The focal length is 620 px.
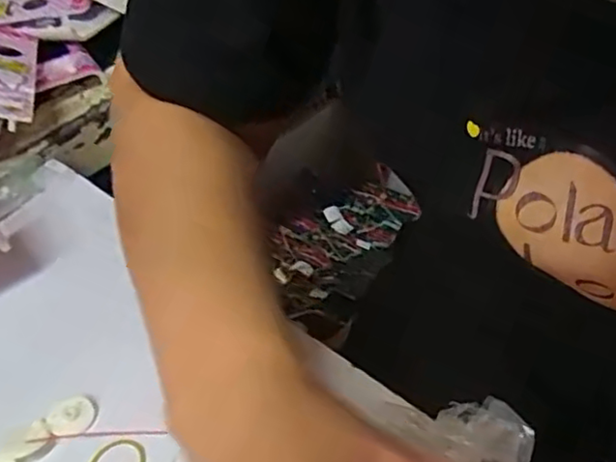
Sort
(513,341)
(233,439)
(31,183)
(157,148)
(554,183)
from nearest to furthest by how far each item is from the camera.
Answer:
(233,439), (554,183), (157,148), (513,341), (31,183)

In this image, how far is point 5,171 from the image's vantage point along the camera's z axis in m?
0.505

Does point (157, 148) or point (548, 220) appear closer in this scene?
point (548, 220)

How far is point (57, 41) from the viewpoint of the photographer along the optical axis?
58.2cm

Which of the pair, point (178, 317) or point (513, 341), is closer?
point (178, 317)

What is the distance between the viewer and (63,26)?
595 mm

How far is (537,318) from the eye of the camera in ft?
1.405

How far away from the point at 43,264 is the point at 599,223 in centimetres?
36.7

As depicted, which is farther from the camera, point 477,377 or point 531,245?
point 477,377

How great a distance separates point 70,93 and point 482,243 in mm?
341

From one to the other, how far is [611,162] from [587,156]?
1.0cm

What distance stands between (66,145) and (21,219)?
0.241 feet

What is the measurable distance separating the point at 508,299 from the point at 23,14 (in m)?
0.473

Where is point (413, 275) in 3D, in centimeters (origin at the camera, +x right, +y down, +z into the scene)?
(8.2, 3.4, 47.0)

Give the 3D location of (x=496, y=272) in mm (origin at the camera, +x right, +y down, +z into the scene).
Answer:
(141, 31, 448)

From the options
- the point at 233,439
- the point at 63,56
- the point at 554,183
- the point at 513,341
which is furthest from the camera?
the point at 63,56

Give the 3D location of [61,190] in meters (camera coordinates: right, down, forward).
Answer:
(-0.169, -0.027, 0.503)

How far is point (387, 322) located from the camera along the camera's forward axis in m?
0.467

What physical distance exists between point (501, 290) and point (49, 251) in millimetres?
312

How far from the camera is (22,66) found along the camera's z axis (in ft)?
1.747

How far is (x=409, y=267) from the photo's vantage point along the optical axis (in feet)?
1.550

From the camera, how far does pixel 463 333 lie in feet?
1.477

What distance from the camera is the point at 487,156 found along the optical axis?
0.871ft
